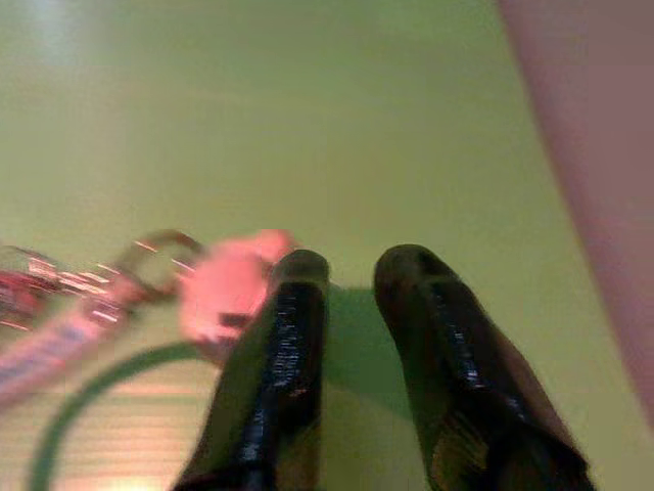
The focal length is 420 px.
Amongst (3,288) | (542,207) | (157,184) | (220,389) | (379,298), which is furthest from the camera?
(542,207)

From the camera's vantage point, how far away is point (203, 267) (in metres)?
0.13

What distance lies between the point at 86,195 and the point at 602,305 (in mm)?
199

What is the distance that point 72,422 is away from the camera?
109mm

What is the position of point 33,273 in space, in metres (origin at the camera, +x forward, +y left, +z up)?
(0.125, 0.089, -0.010)

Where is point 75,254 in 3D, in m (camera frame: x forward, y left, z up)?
(0.130, 0.080, -0.004)

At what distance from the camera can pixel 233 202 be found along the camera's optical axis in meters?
0.15

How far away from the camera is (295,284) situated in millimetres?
79

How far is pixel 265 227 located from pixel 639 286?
150 mm

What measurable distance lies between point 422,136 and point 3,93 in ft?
0.56

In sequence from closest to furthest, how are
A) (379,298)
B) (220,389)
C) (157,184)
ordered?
(220,389) → (379,298) → (157,184)

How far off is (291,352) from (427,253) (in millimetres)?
42

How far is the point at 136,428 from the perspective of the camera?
0.11 metres

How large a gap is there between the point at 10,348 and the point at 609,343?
20.0cm

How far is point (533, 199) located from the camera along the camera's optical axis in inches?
7.39

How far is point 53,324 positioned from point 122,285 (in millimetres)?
21

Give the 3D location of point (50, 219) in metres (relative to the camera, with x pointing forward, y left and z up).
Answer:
(0.135, 0.091, 0.007)

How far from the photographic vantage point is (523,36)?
0.24 metres

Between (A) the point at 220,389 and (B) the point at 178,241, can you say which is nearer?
(A) the point at 220,389

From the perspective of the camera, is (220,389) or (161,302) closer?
(220,389)

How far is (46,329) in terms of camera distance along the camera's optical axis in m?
0.12

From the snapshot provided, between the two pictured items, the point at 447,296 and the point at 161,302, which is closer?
the point at 447,296

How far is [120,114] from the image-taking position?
164 millimetres
